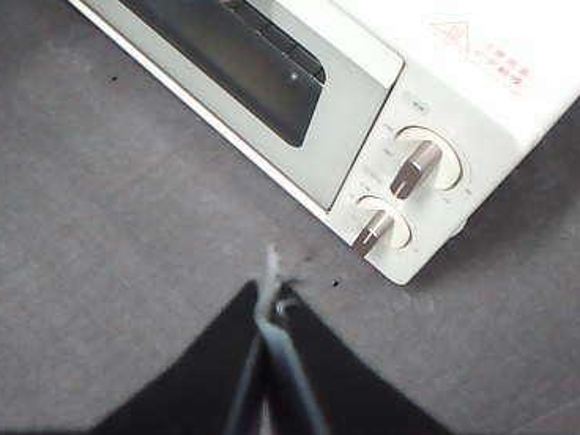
### Which is nearer to the camera, would you say: the spot at pixel (x=327, y=35) or the spot at pixel (x=191, y=117)?
The spot at pixel (x=327, y=35)

### Which is nearer to the camera, would you say: the spot at pixel (x=38, y=287) or the spot at pixel (x=259, y=8)?
The spot at pixel (x=259, y=8)

### Give me the depth of the spot at pixel (x=128, y=260).
45.1 cm

### What depth would a depth sensor at the camera report for the spot at pixel (x=194, y=218)?
47.3 cm

### Check: the spot at pixel (x=142, y=311) nearer than 80 cm to camera? Yes or no?
Yes

### need distance the spot at pixel (x=327, y=35) to the spot at pixel (x=142, y=311)
21.0 cm

### The spot at pixel (x=38, y=287) and the spot at pixel (x=128, y=260): distance?
5.6 cm

